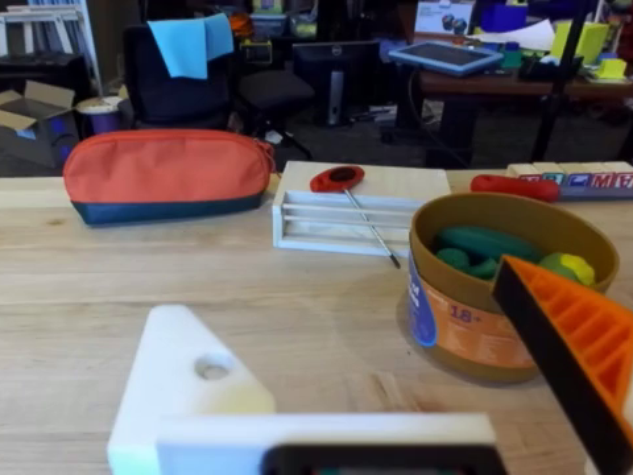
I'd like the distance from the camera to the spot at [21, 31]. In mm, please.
3199 millimetres.

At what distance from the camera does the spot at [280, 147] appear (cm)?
281.8 centimetres.

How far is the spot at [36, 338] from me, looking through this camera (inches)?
15.3 inches.

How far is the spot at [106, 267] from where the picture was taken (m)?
0.477 metres.

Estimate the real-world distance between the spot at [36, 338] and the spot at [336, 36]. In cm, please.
322.0 centimetres.

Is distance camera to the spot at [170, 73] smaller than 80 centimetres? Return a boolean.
False

